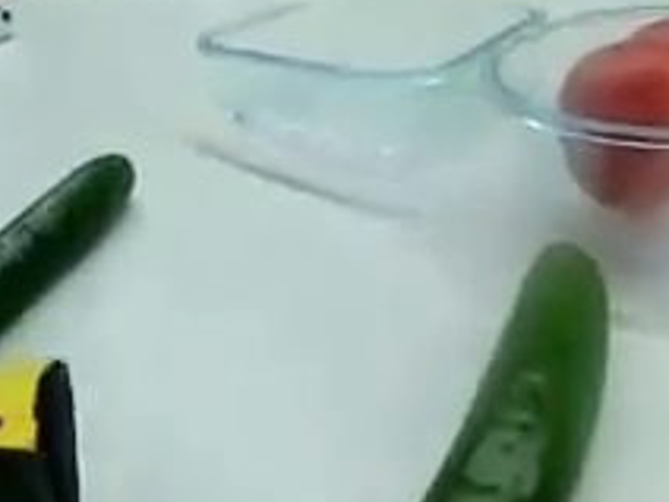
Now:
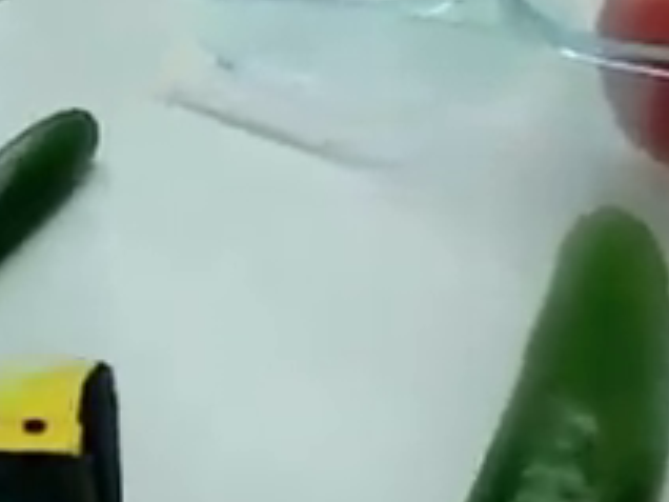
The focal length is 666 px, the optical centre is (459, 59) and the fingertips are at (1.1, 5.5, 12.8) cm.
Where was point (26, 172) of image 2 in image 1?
[74, 207]
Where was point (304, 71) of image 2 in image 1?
[301, 121]
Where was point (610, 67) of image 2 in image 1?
[565, 136]
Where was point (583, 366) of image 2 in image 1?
[538, 355]
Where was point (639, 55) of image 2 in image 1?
[588, 127]
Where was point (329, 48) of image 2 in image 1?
[330, 106]
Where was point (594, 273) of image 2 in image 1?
[548, 290]
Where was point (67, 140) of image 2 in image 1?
[107, 181]
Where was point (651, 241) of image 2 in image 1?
[595, 270]
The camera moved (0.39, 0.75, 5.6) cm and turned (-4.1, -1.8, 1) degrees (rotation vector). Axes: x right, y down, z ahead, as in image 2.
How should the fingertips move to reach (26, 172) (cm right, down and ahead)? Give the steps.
Same point in image 1: (74, 207)
Lens distortion: too large to triangulate
Depth by eye ~ 22.3 cm
Right of the camera ~ -17.4 cm
Down from the camera ~ 4.5 cm
Offset = (right, down, depth) - fingertips = (-17.4, 4.5, 22.3) - (1.1, 5.5, 12.8) = (-18.5, -1.0, 9.5) cm
Would the fingertips close on that exact spot? no
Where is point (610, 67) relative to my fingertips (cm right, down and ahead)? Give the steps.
Same point in image 1: (565, 136)
Lens distortion: too large to triangulate
Depth by eye ~ 19.1 cm
Right of the camera = (x - centre x) * depth / focal length = (610 - 459) * 19.1 / 666 = 4.3 cm
Down from the camera = (y - centre y) * depth / focal length = (67 - 59) * 19.1 / 666 = 0.2 cm
Offset = (right, down, depth) - fingertips = (4.3, 0.2, 19.1) - (1.1, 5.5, 12.8) = (3.2, -5.3, 6.3) cm
Would the fingertips close on that exact spot? no
